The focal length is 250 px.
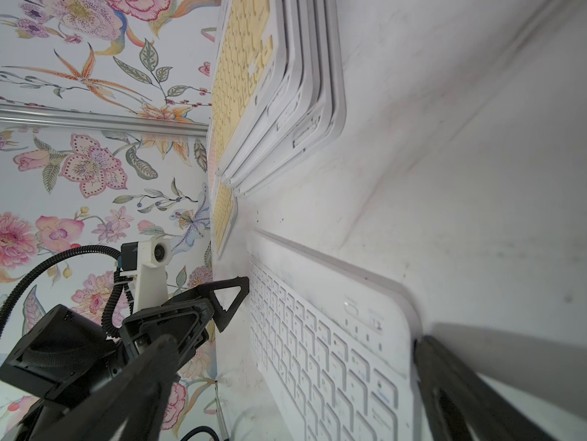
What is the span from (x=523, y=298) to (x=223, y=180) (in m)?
0.307

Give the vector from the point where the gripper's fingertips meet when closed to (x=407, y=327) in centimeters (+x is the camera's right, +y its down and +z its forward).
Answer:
(4.3, -0.9, 0.0)

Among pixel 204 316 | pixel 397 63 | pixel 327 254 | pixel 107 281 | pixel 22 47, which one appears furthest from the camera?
pixel 107 281

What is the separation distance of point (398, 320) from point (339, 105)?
0.103 m

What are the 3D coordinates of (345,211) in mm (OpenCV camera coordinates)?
(29, -5, 138)

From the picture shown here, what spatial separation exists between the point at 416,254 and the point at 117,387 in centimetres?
10.7

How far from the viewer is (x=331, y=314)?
0.474 feet

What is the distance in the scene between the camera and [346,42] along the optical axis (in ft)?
0.428

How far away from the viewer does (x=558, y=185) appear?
0.061 metres

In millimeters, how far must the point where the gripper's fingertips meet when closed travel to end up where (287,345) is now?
120

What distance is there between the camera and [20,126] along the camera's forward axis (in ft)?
2.045

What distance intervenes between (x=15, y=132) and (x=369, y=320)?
0.931 metres

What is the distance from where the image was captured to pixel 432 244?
92 mm

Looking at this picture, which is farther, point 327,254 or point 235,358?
point 235,358

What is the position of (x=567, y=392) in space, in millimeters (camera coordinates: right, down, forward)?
(68, 40, 62)

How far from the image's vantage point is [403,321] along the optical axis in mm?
99

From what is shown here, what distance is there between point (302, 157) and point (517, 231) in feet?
0.422

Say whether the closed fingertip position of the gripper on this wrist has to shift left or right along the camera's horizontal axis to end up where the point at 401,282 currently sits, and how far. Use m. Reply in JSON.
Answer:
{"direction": "right", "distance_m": 0.045}

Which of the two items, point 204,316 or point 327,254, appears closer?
point 327,254

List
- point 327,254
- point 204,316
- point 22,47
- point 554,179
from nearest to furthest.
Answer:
point 554,179
point 327,254
point 204,316
point 22,47

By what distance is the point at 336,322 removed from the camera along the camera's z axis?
14.0cm

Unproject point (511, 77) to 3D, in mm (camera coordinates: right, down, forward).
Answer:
(61, -37, 67)

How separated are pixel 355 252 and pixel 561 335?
3.08 inches

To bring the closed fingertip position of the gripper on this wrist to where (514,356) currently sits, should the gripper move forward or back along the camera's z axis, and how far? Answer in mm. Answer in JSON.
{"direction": "back", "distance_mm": 25}

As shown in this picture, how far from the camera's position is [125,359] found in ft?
0.875

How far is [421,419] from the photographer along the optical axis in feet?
0.318

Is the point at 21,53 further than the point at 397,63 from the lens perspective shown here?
Yes
